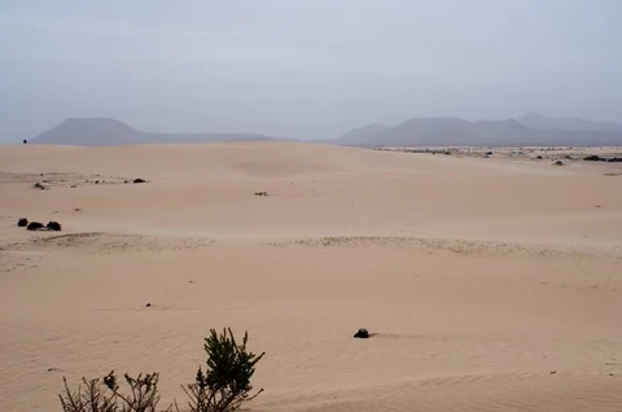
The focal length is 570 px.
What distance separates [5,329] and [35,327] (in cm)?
36

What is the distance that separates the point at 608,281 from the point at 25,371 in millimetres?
9777

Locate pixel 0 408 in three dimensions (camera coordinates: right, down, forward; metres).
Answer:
(-2.90, 1.89, 5.47)

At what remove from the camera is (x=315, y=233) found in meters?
16.3

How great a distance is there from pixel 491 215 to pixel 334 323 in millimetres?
12889

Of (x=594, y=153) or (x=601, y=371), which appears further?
(x=594, y=153)

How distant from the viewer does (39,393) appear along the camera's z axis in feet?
19.1

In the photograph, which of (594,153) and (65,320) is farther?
(594,153)

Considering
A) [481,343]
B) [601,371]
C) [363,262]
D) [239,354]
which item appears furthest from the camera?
[363,262]

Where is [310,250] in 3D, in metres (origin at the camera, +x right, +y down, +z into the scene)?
(-0.01, 1.05, 13.41)

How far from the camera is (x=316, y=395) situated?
5.38m

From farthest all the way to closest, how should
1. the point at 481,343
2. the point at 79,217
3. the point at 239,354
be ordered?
the point at 79,217
the point at 481,343
the point at 239,354

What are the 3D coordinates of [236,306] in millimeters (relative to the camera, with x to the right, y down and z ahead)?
(-1214, 1640, 9366)

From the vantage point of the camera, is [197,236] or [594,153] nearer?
[197,236]

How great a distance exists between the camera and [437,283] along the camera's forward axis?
1077 cm

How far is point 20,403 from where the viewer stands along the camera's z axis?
5590 millimetres

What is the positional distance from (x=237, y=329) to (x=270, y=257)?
15.8ft

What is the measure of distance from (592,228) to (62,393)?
15.3 meters

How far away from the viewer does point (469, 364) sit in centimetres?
644

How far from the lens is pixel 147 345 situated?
23.9 feet

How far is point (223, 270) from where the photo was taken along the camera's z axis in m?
11.8

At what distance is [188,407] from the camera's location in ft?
16.7

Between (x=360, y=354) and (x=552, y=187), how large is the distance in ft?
66.2
